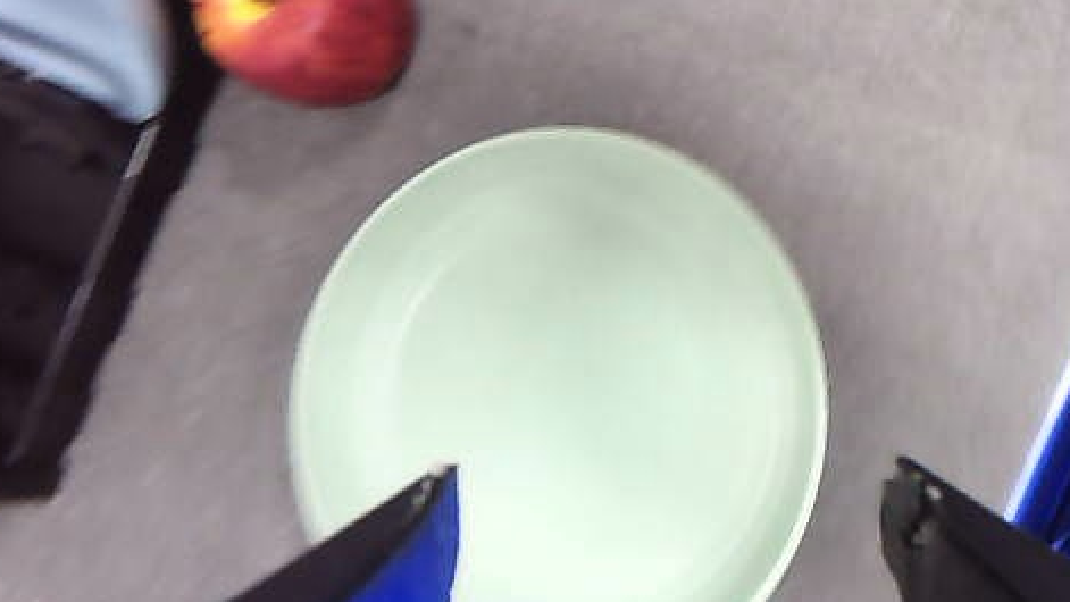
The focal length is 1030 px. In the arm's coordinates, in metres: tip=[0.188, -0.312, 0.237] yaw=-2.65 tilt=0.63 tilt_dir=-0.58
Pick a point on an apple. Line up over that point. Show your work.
Apple: at (301, 3)
Spot straight below the gripper: (899, 487)
Gap right in the picture ≈ -0.186 m
Gap up in the picture ≈ 0.165 m
Picture right, in the arm's axes = (cos(yaw), sin(yaw)) = (cos(-2.65), sin(-2.65)) = (-0.882, -0.472)
Picture up, in the arm's axes = (-sin(yaw), cos(yaw)) = (0.472, -0.882)
Move = gap right × picture right + gap up × picture up = -0.186 × (-0.882, -0.472) + 0.165 × (0.472, -0.882) = (0.242, -0.058) m
New position = tip + move = (0.188, -0.312) + (0.242, -0.058) = (0.430, -0.370) m
Length of the move = √(0.242² + (-0.058)²) = 0.249 m
Lined up to begin with (within 0.02 m)? 0.249 ≥ 0.02, so no
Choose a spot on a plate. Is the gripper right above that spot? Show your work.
Plate: at (569, 319)
Spot straight below the gripper: (899, 487)
Gap right in the picture ≈ -0.116 m
Gap up in the picture ≈ 0.061 m
Picture right, in the arm's axes = (cos(yaw), sin(yaw)) = (cos(-2.65), sin(-2.65)) = (-0.882, -0.472)
Picture up, in the arm's axes = (-sin(yaw), cos(yaw)) = (0.472, -0.882)
Move = gap right × picture right + gap up × picture up = -0.116 × (-0.882, -0.472) + 0.061 × (0.472, -0.882) = (0.131, 0.001) m
New position = tip + move = (0.188, -0.312) + (0.131, 0.001) = (0.319, -0.311) m
Length of the move = √(0.131² + 0.001²) = 0.131 m
Lined up (within 0.02 m)? 0.131 ≥ 0.02, so no
